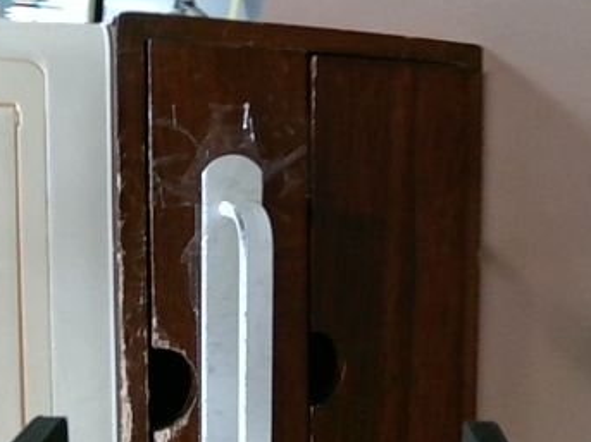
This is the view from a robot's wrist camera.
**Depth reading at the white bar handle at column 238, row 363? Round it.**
Approximately 32 cm.

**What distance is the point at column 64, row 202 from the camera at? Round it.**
Approximately 30 cm.

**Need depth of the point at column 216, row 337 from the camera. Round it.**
Approximately 32 cm.

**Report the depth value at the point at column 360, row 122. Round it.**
Approximately 35 cm.

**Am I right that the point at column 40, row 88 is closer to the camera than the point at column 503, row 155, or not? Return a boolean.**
True

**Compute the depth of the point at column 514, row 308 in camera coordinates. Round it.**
Approximately 38 cm.

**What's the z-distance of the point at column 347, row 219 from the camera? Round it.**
Approximately 35 cm.

